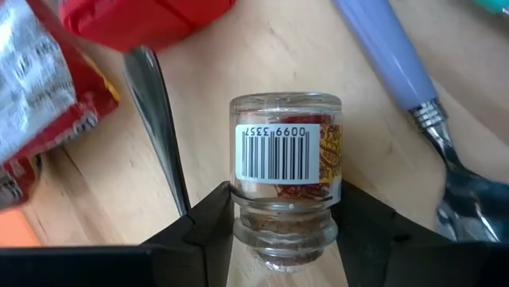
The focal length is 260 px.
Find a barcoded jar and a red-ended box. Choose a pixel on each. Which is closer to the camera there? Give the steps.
Barcoded jar: at (285, 123), depth ≈ 7.7 cm
Red-ended box: at (124, 24), depth ≈ 10.8 cm
Compare the depths: 7.7 < 10.8
Closer: barcoded jar
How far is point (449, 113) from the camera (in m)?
0.097
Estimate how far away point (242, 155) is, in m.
0.081
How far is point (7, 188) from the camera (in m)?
0.144
